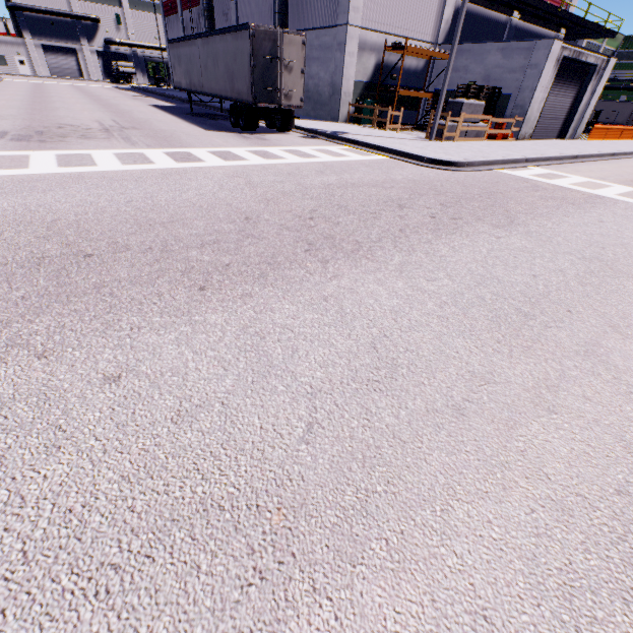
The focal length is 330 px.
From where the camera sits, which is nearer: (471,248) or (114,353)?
(114,353)

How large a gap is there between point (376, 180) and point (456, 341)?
7.38 metres

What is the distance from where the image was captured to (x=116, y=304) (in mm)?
3503

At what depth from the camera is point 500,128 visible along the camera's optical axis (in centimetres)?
1955

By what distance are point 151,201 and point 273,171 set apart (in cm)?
412

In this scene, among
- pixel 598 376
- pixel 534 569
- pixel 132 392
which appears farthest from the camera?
pixel 598 376

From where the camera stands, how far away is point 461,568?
173 cm

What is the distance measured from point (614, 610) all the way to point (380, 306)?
2.84m

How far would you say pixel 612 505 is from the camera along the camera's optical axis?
6.78 ft

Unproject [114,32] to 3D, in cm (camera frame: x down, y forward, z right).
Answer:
(-5178, 5996, -3680)

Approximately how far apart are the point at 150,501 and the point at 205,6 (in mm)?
40966

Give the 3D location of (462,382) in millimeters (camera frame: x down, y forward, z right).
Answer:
(592, 2889, 1308)

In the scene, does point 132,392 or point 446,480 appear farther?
point 132,392

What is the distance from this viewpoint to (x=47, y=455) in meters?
2.09

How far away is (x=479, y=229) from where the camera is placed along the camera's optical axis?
21.2 feet

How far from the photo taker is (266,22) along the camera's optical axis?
25.6 m

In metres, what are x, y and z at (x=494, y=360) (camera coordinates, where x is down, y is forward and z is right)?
(0.43, 3.17, 1.75)

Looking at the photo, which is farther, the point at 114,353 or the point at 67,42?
the point at 67,42

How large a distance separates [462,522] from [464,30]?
3264 cm

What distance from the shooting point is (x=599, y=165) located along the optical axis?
1592cm

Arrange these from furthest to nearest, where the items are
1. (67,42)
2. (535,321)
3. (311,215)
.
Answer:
(67,42)
(311,215)
(535,321)

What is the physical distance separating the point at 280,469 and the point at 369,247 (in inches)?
156

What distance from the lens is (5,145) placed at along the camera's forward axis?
962cm
